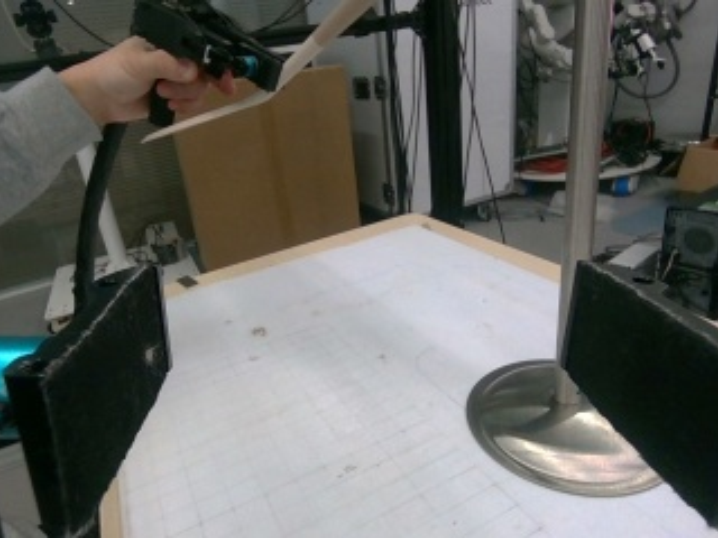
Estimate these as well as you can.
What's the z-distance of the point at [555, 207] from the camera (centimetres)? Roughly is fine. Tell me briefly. The estimated depth of the point at [555, 207] from the camera is 310 centimetres.
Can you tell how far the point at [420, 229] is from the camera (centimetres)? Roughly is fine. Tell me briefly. The point at [420, 229] has a depth from the camera of 81 centimetres.
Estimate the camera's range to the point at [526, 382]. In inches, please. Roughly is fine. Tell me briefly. In camera coordinates, the point at [526, 382] has a depth of 17 inches.
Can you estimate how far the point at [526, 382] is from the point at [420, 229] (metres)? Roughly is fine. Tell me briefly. Going straight from the point at [420, 229] to the point at [526, 382] covers 0.42 metres.
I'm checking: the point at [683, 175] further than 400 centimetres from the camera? No.
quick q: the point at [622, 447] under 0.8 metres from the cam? Yes.
